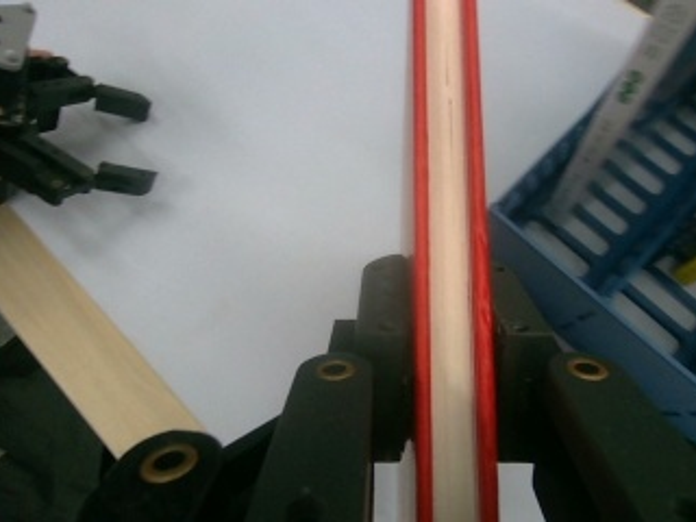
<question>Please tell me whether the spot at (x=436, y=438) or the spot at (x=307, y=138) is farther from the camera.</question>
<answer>The more distant is the spot at (x=307, y=138).</answer>
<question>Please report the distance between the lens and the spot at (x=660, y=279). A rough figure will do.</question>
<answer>I'd say 33 cm.</answer>
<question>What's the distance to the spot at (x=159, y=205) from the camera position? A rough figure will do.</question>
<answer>Approximately 40 cm.</answer>
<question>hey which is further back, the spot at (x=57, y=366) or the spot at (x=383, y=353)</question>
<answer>It would be the spot at (x=57, y=366).</answer>
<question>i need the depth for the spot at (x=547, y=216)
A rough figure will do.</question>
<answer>35 cm.</answer>
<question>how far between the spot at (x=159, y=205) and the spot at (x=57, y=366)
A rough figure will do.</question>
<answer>~15 cm</answer>
